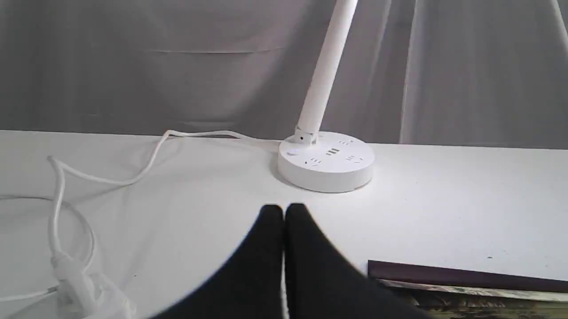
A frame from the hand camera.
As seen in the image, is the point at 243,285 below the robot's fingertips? Yes.
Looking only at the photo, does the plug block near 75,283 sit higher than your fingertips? No.
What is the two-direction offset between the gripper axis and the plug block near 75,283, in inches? Left by 6.3 in, then down by 5.8 in.
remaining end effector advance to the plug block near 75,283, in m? 0.154 m.
